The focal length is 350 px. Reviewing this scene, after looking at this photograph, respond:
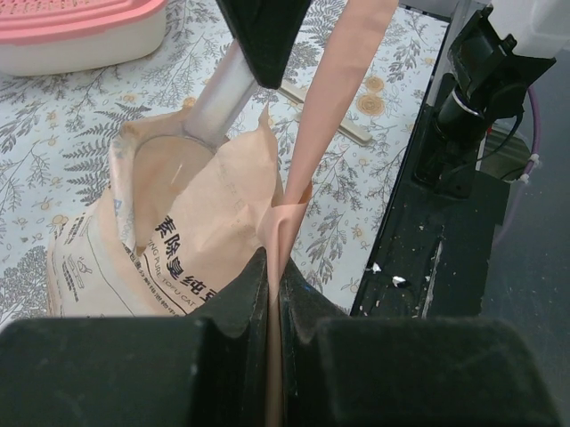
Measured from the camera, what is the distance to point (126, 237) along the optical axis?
18.8cm

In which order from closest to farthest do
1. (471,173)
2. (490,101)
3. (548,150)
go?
(490,101) → (471,173) → (548,150)

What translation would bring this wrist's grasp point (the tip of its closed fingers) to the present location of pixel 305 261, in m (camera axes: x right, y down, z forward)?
(0.030, 0.029, 0.222)

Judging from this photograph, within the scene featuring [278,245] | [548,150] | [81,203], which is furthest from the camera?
[548,150]

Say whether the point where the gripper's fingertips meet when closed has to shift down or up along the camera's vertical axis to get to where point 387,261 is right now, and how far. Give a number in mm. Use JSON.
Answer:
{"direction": "down", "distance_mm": 30}

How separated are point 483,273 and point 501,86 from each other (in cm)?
19.3

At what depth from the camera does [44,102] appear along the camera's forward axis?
1.461 feet

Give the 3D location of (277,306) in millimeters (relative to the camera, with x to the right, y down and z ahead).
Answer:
(0, 22, 85)

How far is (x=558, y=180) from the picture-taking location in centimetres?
43.5

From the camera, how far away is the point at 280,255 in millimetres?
117

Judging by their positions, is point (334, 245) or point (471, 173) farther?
point (471, 173)

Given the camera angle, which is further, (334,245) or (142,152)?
(334,245)

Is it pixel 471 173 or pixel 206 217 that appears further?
pixel 471 173

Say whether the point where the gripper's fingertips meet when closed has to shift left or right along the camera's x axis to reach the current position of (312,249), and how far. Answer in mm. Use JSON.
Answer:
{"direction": "right", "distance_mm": 38}

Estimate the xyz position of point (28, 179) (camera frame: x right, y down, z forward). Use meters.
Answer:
(-0.286, -0.043, 0.396)

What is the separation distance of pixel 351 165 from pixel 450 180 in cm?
12.0

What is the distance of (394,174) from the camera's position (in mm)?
425

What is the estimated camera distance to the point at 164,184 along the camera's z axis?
228mm

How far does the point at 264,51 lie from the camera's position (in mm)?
186

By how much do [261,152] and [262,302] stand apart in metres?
0.084

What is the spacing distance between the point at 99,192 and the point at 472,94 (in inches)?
16.38

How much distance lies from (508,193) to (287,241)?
415 mm

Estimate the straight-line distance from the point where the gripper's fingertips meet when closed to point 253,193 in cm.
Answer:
3.0

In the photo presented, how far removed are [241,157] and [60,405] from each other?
0.140 meters

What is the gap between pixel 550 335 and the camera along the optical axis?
0.350 metres

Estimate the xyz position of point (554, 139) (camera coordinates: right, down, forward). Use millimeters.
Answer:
(372, -104, 464)

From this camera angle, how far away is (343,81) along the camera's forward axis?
115 mm
